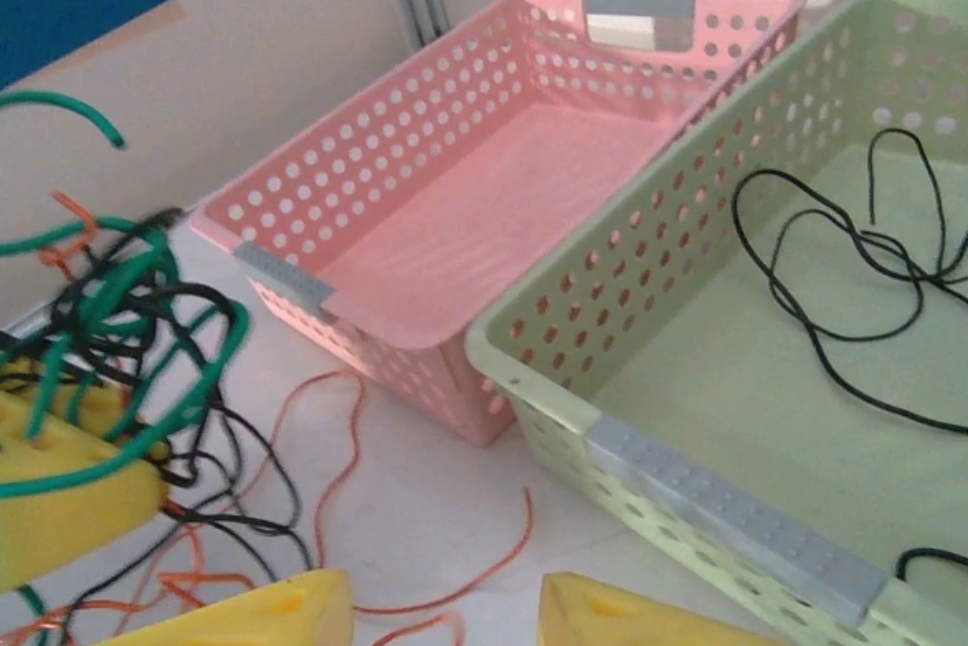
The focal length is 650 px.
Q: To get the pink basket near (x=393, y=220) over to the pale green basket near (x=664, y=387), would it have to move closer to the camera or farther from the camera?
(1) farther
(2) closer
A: 2
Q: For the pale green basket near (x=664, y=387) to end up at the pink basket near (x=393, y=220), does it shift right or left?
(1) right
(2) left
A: 2
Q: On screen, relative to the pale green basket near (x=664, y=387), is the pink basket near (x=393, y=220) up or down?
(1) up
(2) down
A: 1
